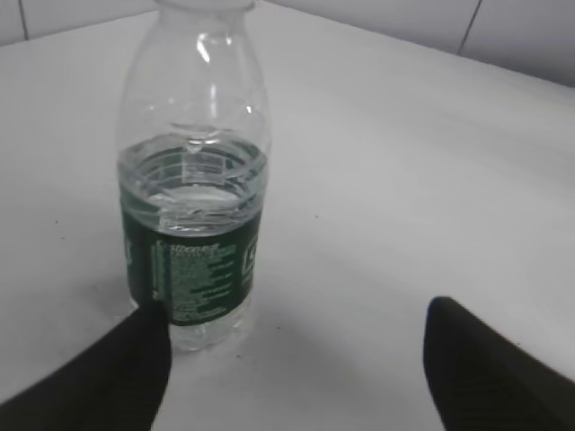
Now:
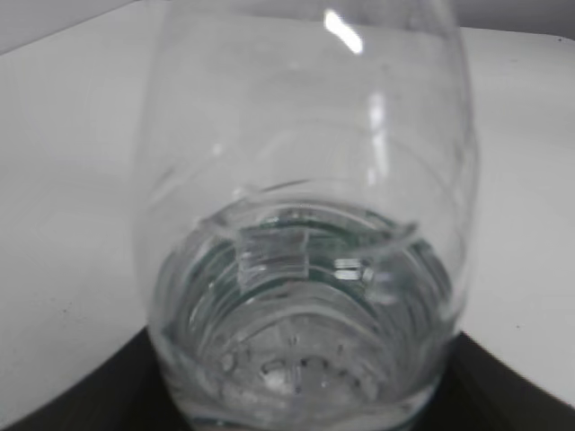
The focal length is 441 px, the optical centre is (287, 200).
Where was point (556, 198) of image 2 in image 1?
[452, 206]
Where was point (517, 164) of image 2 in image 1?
[439, 179]
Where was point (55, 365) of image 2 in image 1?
[79, 213]
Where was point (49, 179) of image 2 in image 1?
[106, 115]
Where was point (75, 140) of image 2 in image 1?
[130, 94]
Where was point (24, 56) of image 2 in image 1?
[113, 27]
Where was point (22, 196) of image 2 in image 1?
[85, 121]
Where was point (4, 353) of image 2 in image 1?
[53, 200]
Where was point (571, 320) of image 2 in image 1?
[406, 272]
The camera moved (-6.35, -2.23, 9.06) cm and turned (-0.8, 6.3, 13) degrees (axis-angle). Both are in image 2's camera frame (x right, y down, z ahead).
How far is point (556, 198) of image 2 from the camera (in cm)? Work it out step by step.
Match in image 1: (452, 206)
Lens distortion: small
With the camera's turn undone = (452, 206) rotated by (0.8, -6.3, -13) degrees = (396, 169)
Shift in x = 396 − 556 = -160 px
Pixels from centre = 396 − 287 = 109 px
Depth = (focal length × move right − pixels from centre × move ahead) / shift = (441 × (-6.35) − 109 × 9.06) / (-160) = (-2800.35 − 987.54) / (-160) = -3787.89 / (-160) = 23.7 cm
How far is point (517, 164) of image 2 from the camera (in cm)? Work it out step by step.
Match in image 1: (439, 179)
Lens distortion: small
With the camera's turn undone = (439, 179) rotated by (0.8, -6.3, -13) degrees = (378, 146)
Shift in x = 378 − 517 = -139 px
Pixels from centre = 378 − 287 = 91 px
Depth = (focal length × move right − pixels from centre × move ahead) / shift = (441 × (-6.35) − 91 × 9.06) / (-139) = (-2800.35 − 824.46) / (-139) = -3624.81 / (-139) = 26.1 cm
